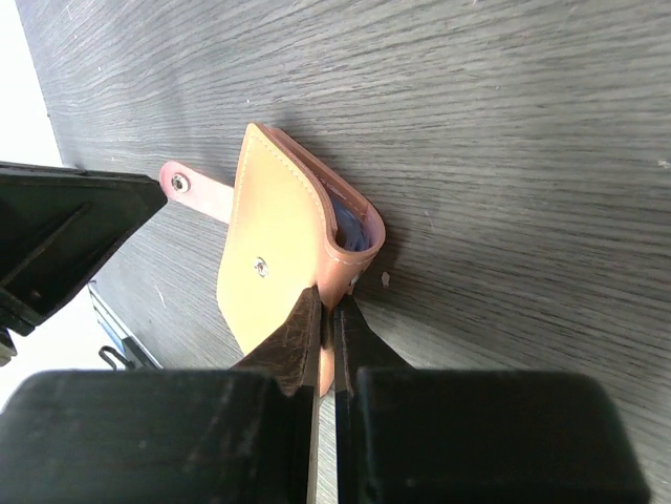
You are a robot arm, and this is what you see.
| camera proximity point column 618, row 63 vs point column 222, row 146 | Point column 618, row 63 |
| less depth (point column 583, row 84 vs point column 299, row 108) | Point column 583, row 84 |
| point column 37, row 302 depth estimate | 17.1 centimeters |
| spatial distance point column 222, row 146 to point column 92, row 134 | 25.7 centimeters |
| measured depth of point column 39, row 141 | 55.9 centimeters |
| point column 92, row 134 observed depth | 38.0 centimeters |
